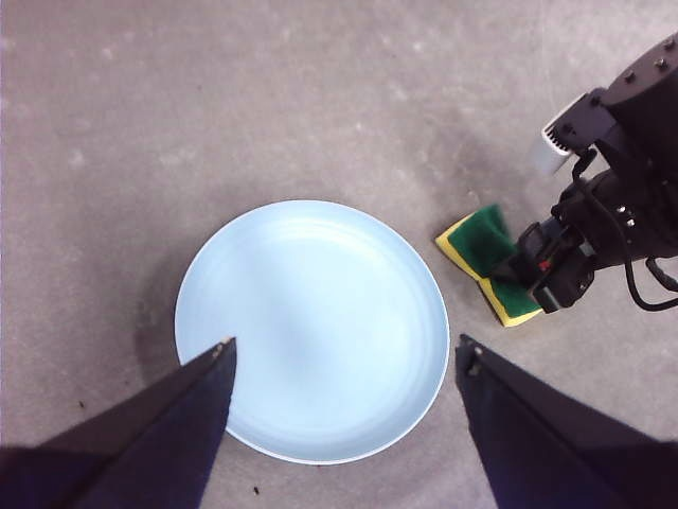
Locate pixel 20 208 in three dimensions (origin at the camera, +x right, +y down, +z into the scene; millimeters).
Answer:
(-247, -35, 365)

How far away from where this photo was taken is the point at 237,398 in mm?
335

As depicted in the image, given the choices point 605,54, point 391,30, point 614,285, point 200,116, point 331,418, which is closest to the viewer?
point 331,418

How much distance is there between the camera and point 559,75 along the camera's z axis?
0.625 meters

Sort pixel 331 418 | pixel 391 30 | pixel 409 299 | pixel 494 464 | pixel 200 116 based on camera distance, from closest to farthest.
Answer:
pixel 494 464, pixel 331 418, pixel 409 299, pixel 200 116, pixel 391 30

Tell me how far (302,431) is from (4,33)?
1.457 ft

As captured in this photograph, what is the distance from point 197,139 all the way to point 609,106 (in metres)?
0.327

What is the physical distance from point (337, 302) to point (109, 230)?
0.610 feet

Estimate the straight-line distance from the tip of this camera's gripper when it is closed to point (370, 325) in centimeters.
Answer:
26.4

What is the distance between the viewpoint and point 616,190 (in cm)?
32.0

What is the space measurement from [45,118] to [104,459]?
1.446 ft

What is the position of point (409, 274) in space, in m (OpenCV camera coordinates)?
(0.053, 0.016, 0.406)

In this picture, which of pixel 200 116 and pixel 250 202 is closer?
pixel 250 202

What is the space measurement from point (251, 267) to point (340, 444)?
0.149 metres

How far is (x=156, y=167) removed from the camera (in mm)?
412

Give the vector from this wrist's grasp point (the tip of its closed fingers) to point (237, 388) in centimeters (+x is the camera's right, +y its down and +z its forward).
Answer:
(-7.7, 6.4, 21.5)

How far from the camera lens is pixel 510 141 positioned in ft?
1.777

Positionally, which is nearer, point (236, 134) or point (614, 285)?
point (236, 134)

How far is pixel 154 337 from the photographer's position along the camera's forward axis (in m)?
0.345

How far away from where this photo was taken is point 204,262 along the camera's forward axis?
358 millimetres

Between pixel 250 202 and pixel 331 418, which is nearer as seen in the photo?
pixel 331 418

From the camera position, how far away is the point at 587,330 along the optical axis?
44.7 cm

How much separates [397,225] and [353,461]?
20.8cm

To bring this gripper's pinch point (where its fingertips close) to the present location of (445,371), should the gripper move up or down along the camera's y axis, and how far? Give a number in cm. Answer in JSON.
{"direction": "down", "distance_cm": 5.7}

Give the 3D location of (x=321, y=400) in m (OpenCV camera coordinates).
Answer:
(-0.018, 0.105, 0.349)

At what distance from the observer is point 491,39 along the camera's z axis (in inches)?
24.63

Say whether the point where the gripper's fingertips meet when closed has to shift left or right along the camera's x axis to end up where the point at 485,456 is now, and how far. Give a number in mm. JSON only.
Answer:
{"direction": "right", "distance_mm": 18}
